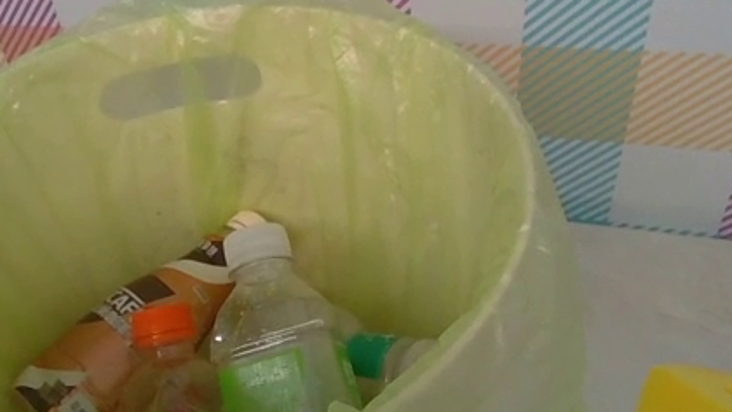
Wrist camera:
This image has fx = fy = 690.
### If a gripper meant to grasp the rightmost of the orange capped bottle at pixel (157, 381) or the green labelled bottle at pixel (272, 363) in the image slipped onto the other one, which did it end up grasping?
the orange capped bottle

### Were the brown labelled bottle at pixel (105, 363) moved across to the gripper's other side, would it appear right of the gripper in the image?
yes

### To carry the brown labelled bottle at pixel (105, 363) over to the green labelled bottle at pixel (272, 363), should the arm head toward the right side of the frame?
yes

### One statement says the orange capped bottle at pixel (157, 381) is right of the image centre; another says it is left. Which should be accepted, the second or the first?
the second

